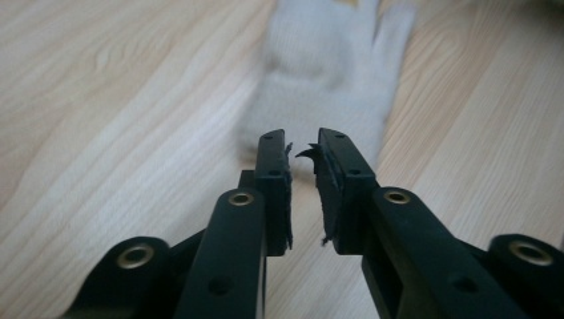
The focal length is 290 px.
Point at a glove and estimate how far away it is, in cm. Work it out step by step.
Pixel: (334, 52)
Edges: (264, 67), (392, 99)
Span in pixels = √((392 − 264)² + (99 − 67)²) = 132 px
Actual span ≈ 8.6 cm
Distance = focal length × actual span ÷ span in pixels = 290 × 8.6 ÷ 132 = 18.9 cm
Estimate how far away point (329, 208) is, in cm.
9.2
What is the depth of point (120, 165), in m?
0.151
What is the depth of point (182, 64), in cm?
18.4
